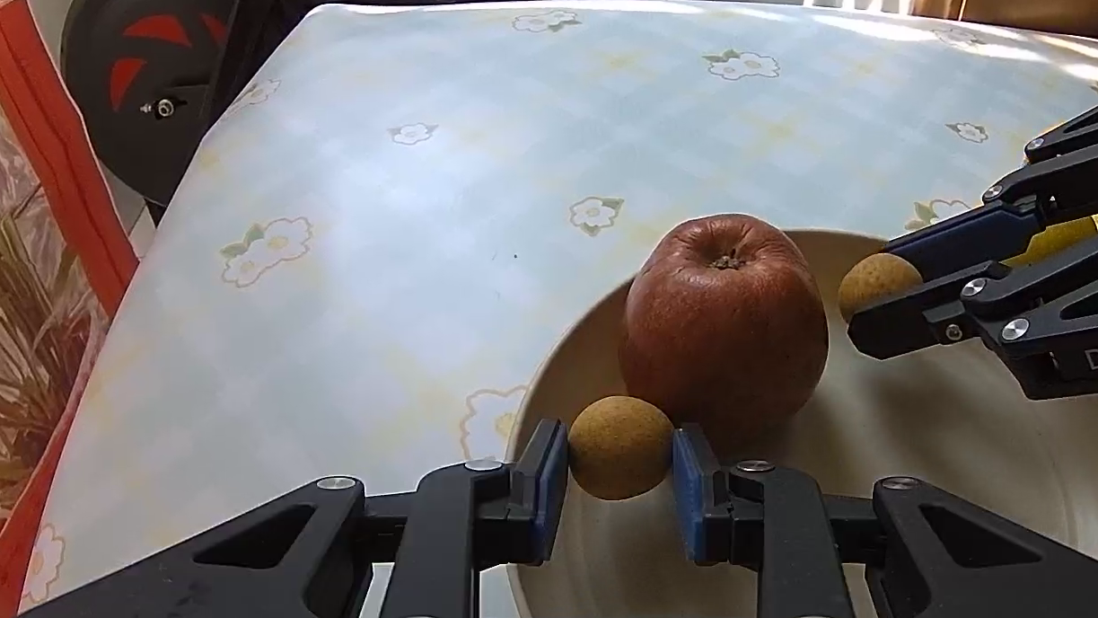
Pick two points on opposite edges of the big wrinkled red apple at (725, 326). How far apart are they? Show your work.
Actual size ≈ 6.0 cm
Opposite edges: (640, 270), (816, 386)
Apparent size = √((816 − 640)² + (386 − 270)²) = 211 px
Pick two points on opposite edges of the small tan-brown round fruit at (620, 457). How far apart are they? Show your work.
Actual size ≈ 2.6 cm
Opposite edges: (620, 395), (620, 500)
Apparent size = 500 − 395 = 105 px
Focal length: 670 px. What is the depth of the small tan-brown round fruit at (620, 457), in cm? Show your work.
Depth = focal length × actual size ÷ apparent size = 670 × 2.6 ÷ 105 = 16.6 cm
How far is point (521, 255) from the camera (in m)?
0.269
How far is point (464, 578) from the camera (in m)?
0.073
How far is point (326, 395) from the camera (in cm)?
21.8
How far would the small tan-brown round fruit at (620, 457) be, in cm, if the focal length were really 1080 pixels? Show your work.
Depth = focal length × actual size ÷ apparent size = 1080 × 2.6 ÷ 105 = 26.7 cm
